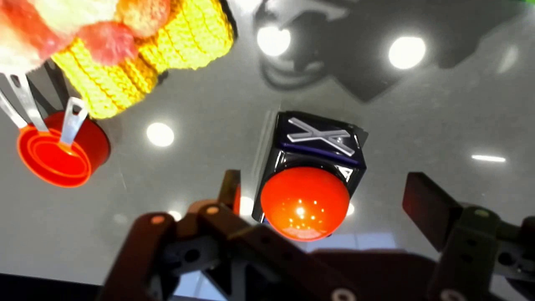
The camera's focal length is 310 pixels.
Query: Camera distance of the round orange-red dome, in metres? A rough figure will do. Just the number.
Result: 0.28
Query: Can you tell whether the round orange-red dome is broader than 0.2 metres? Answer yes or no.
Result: no
